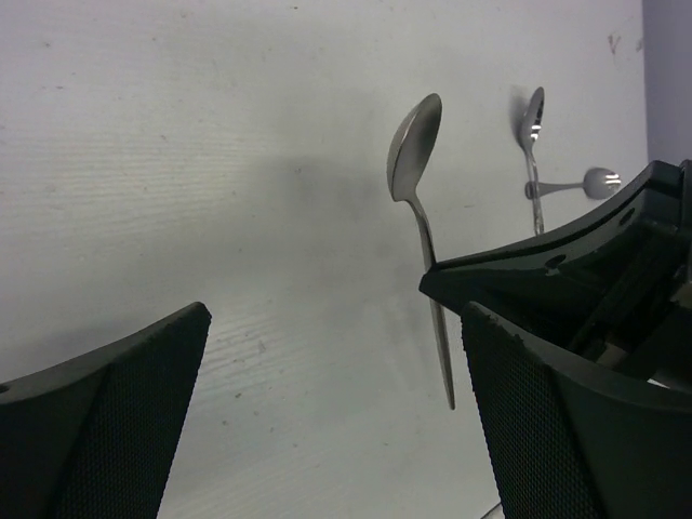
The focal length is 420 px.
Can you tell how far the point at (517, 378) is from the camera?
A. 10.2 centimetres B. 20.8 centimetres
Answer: A
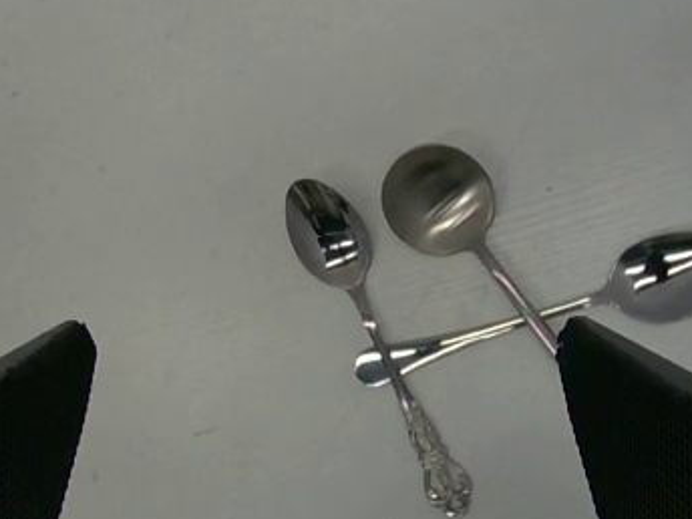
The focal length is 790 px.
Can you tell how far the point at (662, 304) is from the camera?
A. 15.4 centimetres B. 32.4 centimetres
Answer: B
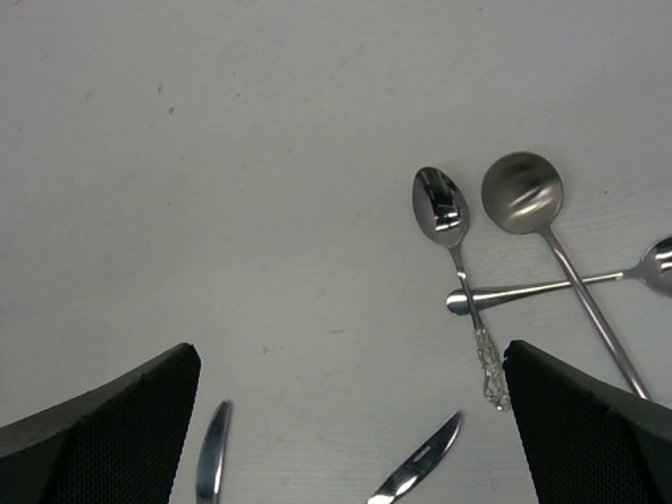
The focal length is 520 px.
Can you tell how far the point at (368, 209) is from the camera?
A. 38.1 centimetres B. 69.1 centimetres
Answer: A
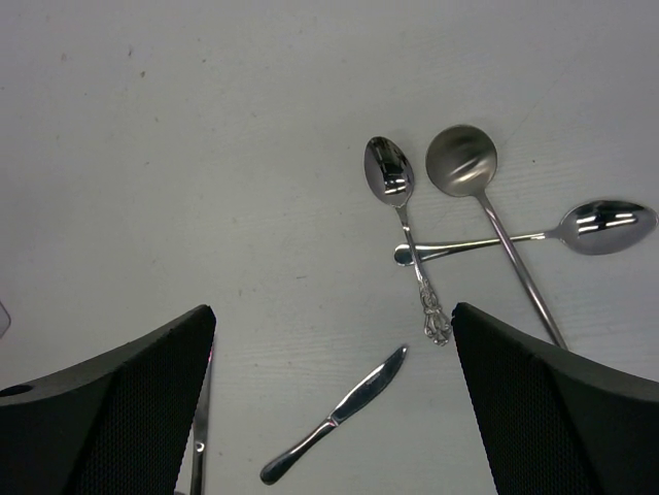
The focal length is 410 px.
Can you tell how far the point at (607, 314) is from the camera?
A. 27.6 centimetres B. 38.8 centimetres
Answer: A
